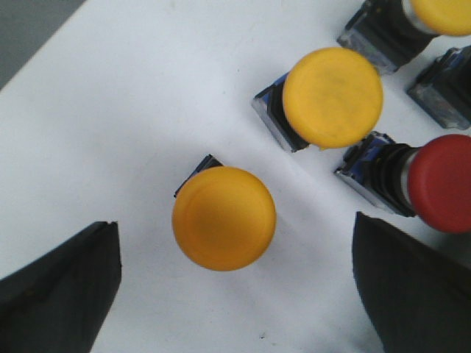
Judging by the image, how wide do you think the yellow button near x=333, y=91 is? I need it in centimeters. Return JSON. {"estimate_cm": 3.7}
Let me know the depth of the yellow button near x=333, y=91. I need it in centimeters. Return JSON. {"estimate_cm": 13.2}
